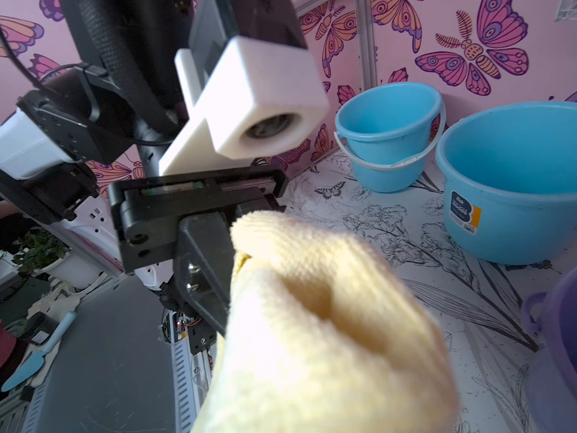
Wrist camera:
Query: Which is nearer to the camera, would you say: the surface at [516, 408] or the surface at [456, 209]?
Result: surface at [516, 408]
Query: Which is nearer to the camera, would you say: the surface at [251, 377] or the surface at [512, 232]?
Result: surface at [251, 377]
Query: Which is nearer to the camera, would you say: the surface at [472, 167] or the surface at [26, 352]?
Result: surface at [472, 167]
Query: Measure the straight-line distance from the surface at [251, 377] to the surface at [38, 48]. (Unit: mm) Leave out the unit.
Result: 764
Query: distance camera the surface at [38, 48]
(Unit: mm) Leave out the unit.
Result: 470
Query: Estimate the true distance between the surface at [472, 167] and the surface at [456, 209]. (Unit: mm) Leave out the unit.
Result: 105
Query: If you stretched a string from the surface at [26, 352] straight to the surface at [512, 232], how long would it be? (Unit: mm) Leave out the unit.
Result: 1183
